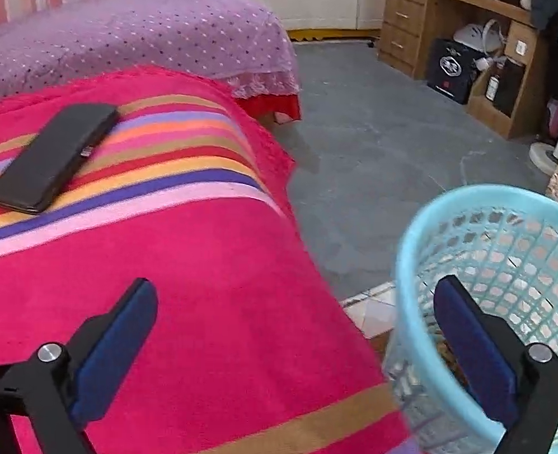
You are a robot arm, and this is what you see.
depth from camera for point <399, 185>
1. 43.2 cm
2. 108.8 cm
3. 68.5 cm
2. 108.8 cm

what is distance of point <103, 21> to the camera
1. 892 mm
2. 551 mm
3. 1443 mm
1. 892 mm

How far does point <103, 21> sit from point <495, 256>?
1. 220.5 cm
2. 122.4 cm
2. 122.4 cm

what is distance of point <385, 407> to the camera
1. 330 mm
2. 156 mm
2. 156 mm

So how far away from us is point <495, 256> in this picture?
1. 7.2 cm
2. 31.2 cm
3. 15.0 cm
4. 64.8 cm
2. 31.2 cm

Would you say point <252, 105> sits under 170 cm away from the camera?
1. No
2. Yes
2. Yes

